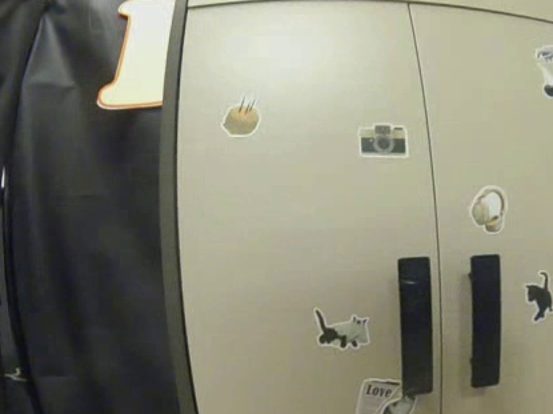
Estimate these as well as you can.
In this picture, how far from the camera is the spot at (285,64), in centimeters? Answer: 39.9cm
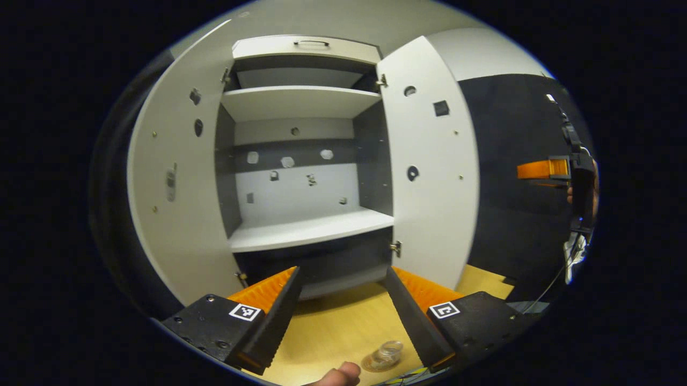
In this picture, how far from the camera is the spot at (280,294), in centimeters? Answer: 9.6cm
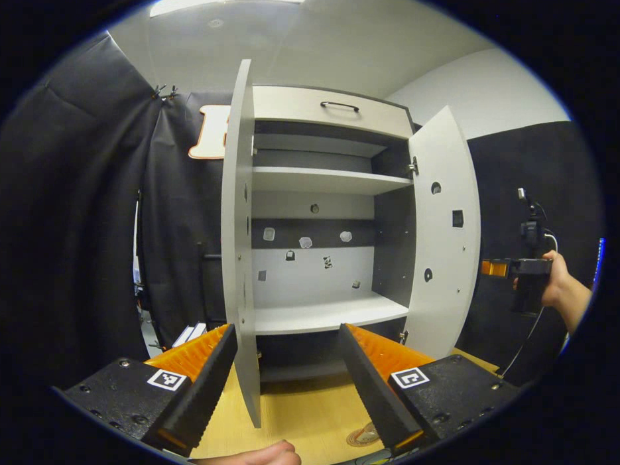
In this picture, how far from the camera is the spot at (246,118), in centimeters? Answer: 26.3cm
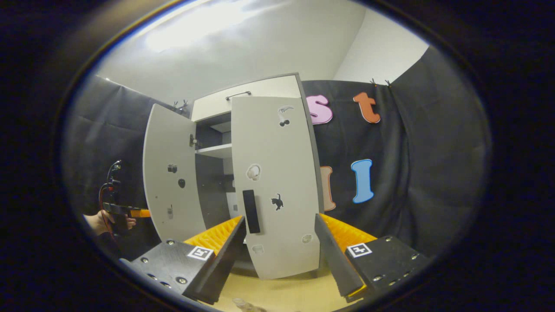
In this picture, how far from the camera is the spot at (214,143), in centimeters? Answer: 70.5cm
